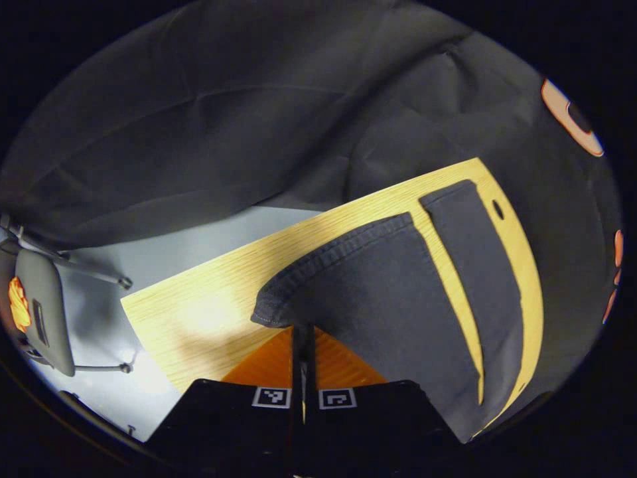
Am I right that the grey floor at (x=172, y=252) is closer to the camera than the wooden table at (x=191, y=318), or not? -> no
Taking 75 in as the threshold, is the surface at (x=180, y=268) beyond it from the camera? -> no
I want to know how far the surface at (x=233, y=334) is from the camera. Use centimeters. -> ~13.2 cm
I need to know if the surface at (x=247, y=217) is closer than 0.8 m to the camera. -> no
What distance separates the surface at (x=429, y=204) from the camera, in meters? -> ~0.227 m
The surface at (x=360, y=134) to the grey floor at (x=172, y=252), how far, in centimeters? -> ~98.1 cm
